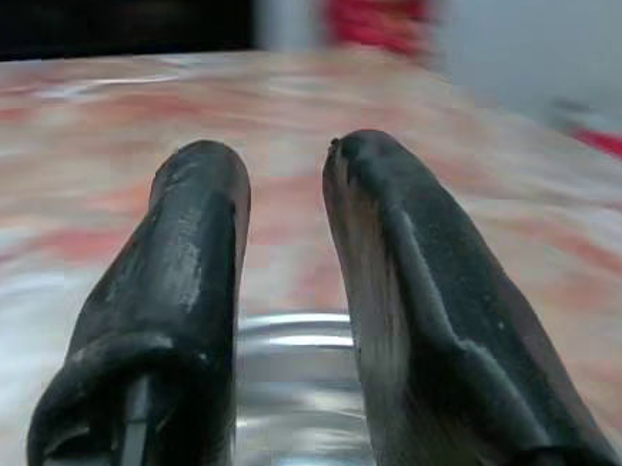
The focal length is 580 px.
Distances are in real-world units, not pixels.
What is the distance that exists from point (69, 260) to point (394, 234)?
0.973 feet

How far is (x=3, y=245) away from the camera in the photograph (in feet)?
1.089

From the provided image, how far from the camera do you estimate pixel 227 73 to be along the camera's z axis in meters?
0.824

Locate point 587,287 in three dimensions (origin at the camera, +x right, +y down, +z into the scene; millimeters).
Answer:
(157, 31, 345)

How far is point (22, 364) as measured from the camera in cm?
25.1

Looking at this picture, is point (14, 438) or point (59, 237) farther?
point (59, 237)

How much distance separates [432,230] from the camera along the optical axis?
0.227 ft

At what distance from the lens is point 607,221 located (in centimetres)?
42.1

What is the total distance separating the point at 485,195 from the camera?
44.5 centimetres

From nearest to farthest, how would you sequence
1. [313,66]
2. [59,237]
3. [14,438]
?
[14,438] → [59,237] → [313,66]

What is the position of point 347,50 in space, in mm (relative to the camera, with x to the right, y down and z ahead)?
(57, -299, 943)

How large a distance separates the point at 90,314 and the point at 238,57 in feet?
2.849

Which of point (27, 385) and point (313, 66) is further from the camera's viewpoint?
point (313, 66)

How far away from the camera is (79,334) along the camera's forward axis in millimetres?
68

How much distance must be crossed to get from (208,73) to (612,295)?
63.3 cm

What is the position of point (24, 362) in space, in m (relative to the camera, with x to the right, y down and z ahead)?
(-0.129, 0.058, 0.252)

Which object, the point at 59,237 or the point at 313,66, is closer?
the point at 59,237

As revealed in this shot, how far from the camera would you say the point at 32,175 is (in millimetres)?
420

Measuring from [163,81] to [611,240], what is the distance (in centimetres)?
59.0

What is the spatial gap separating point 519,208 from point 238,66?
546 mm

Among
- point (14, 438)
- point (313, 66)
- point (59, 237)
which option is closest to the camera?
point (14, 438)

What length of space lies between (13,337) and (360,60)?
75.4cm

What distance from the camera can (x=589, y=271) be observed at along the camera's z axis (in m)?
0.359
